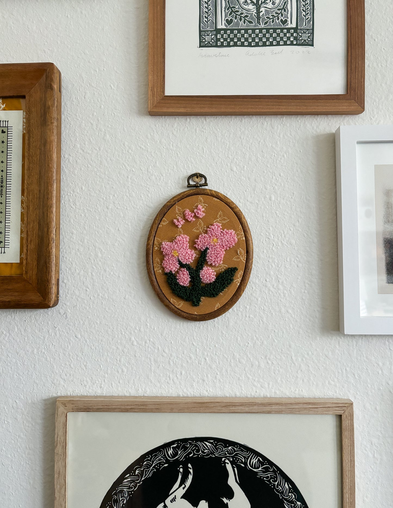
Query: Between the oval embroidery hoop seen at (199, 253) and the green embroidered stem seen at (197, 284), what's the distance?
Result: 3.4 centimetres
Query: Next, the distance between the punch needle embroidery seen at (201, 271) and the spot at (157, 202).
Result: 9.4 centimetres
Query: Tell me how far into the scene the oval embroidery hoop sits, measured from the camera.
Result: 53.0 centimetres
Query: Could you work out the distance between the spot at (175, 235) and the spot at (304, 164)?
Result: 16.3 centimetres
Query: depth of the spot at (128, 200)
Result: 54.6 centimetres
